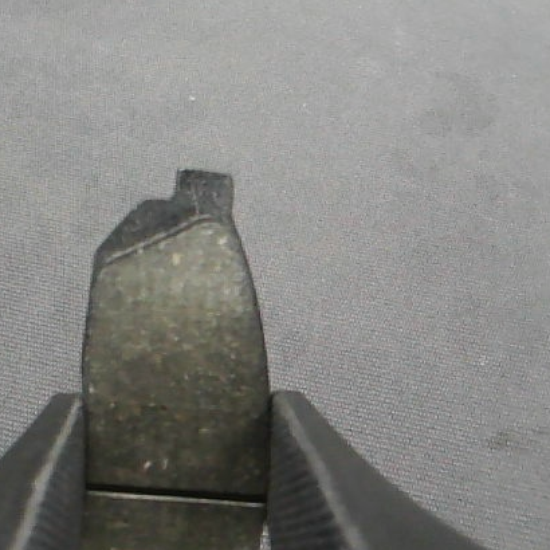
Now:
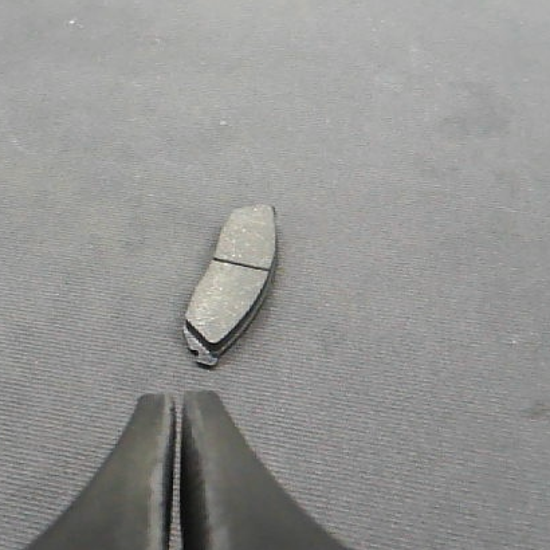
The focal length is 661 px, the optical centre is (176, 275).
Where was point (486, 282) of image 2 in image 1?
[457, 296]
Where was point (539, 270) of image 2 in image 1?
[513, 286]
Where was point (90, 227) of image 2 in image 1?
[38, 206]
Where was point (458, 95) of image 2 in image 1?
[442, 87]
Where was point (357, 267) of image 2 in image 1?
[324, 271]
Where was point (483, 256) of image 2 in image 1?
[456, 267]
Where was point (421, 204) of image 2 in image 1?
[396, 205]
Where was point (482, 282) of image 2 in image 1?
[453, 295]
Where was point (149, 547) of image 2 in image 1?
on the gripper
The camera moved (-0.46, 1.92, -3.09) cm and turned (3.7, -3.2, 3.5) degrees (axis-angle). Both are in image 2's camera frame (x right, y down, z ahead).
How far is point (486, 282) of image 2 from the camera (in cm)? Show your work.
Same point in image 1: (457, 296)
Lens distortion: small
With the camera's turn undone = (457, 296) rotated by (-3.7, 3.2, -3.5) degrees = (505, 321)
Disparity in y = 321 − 282 = 39 px
Pixels from centre = 321 − 275 = 46 px
Depth = (focal length × move down − pixels from centre × move ahead) / disparity = (661 × 1.92 − 46 × (-3.09)) / 39 = (1269.12 − (-142.14)) / 39 = 1411.26 / 39 = 36.2 cm
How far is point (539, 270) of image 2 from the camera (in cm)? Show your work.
Same point in image 1: (513, 286)
Lens distortion: small
With the camera's turn undone = (513, 286) rotated by (-3.7, 3.2, -3.5) degrees = (563, 307)
Disparity in y = 307 − 270 = 37 px
Pixels from centre = 307 − 275 = 32 px
Depth = (focal length × move down − pixels from centre × move ahead) / disparity = (661 × 1.92 − 32 × (-3.09)) / 37 = (1269.12 − (-98.88)) / 37 = 1368 / 37 = 37.0 cm
